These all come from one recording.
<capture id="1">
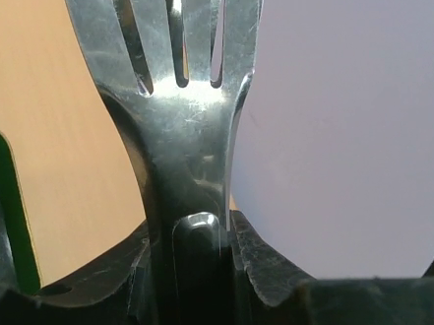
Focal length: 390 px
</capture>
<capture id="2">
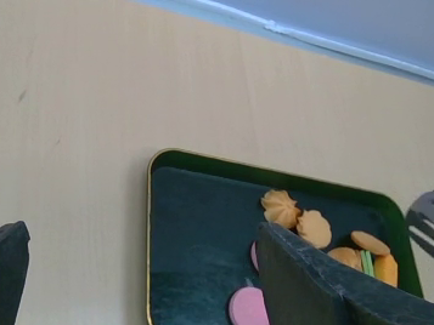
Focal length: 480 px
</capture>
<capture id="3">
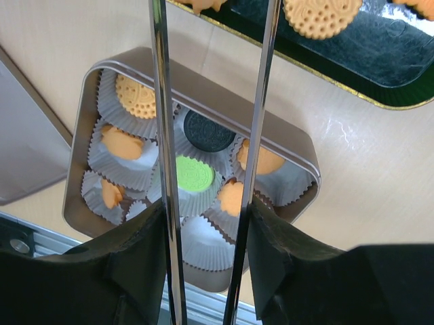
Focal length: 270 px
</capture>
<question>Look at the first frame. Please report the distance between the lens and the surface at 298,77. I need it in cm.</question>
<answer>67.4</answer>
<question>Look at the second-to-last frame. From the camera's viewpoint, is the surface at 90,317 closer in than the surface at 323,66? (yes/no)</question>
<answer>yes</answer>
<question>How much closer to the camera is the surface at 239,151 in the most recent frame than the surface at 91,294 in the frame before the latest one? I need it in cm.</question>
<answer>13.7</answer>
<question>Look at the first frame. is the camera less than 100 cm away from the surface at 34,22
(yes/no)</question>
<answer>yes</answer>
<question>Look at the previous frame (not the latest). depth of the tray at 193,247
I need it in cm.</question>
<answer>43.0</answer>
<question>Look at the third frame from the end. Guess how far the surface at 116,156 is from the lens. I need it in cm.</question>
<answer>49.4</answer>
